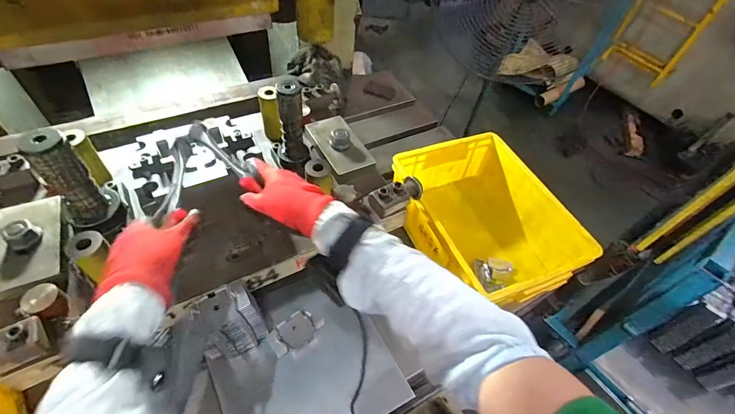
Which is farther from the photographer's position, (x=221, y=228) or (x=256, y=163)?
(x=221, y=228)

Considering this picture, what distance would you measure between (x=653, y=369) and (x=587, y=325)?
0.582 ft

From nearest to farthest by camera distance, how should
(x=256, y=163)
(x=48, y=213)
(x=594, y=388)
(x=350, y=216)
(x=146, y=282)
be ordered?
(x=146, y=282) → (x=350, y=216) → (x=256, y=163) → (x=48, y=213) → (x=594, y=388)

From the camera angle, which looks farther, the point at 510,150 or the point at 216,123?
the point at 510,150

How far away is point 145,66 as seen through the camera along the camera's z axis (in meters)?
1.18

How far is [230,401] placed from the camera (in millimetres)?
537

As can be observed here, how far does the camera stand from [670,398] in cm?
92.1

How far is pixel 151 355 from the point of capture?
28.4 cm

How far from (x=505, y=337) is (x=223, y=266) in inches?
16.42

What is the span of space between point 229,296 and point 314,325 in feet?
0.56

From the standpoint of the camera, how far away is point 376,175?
0.69 meters

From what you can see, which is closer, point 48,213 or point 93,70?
point 48,213

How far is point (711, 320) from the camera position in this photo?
2.810 feet

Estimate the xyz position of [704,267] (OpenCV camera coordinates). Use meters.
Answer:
(0.604, 0.108, 0.646)

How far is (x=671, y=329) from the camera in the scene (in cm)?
93.2

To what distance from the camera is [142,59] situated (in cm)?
120.3

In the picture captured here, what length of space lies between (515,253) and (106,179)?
2.559 feet

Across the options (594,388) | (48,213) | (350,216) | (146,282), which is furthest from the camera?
(594,388)

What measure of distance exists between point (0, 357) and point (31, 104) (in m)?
0.85

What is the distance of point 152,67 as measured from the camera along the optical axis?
1.17 m

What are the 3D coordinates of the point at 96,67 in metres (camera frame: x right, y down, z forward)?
(-0.869, -0.447, 1.153)

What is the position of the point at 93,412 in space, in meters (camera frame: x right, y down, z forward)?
(-0.184, 0.138, 0.242)

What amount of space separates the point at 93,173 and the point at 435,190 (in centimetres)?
67.1
